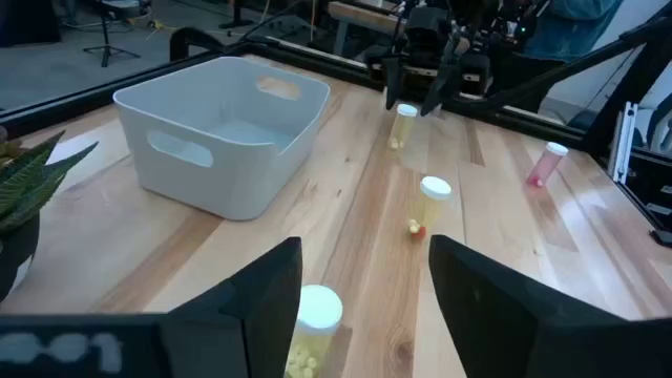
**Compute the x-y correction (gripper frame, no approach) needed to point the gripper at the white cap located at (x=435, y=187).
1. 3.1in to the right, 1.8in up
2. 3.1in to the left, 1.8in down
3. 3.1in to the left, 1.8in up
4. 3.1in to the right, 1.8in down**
4

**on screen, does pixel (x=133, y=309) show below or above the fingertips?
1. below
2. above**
1

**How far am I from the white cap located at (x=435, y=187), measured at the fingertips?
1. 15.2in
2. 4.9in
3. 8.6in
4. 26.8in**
3

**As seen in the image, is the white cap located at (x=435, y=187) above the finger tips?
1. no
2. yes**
2

